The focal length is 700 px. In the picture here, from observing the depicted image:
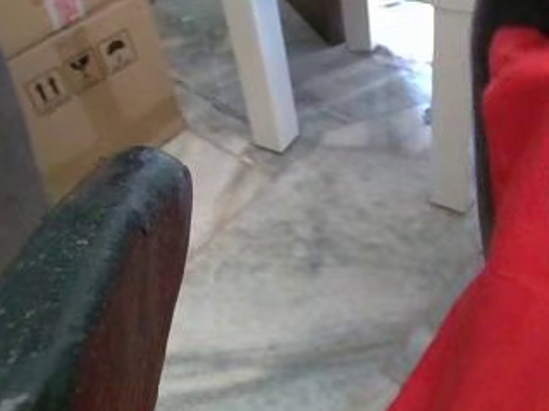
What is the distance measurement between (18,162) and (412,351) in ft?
1.477

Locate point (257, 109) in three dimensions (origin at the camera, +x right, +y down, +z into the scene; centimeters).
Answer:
(-2.3, -13.5, 96.3)

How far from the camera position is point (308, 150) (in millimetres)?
1000

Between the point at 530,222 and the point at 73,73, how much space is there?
72.7cm

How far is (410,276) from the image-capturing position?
82.8 centimetres

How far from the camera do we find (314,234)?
89.3cm

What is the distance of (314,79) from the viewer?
1.110 meters

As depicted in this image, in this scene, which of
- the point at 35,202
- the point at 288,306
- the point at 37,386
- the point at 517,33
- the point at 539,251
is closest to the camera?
the point at 37,386

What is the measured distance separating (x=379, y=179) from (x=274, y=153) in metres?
0.162

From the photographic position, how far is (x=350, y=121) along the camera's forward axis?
1027mm

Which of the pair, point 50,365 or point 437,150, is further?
point 437,150

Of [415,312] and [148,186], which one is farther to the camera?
[415,312]

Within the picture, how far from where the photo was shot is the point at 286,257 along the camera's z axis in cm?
87.4

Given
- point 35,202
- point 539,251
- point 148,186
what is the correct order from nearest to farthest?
1. point 148,186
2. point 539,251
3. point 35,202

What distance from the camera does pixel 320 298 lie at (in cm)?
82.6

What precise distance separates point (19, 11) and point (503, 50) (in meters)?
0.646

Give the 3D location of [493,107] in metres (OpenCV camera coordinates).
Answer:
(0.115, -0.052, 0.354)

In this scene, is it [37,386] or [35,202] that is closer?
[37,386]

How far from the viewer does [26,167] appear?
0.691 meters

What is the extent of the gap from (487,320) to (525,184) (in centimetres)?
6.7

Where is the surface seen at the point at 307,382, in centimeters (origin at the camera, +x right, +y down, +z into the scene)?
(3.7, 18.8, 75.9)

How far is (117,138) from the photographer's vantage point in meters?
0.997

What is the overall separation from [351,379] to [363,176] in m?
0.301
